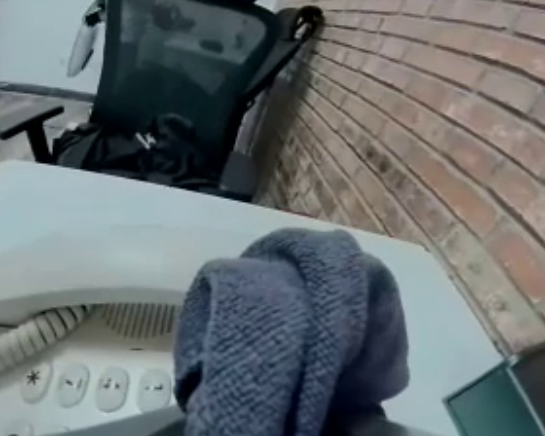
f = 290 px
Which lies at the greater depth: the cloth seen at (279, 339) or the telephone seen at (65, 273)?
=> telephone
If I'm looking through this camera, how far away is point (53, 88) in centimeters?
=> 221
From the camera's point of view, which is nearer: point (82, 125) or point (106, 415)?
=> point (106, 415)
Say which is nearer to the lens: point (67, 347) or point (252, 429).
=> point (252, 429)
